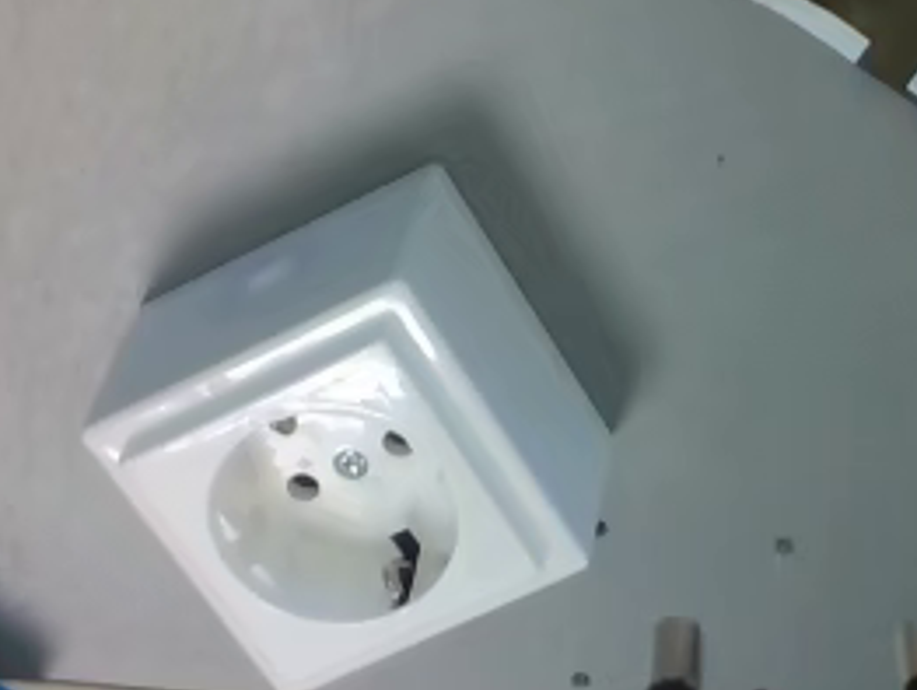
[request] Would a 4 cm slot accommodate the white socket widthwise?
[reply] No
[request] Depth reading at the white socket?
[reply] 36.2 cm
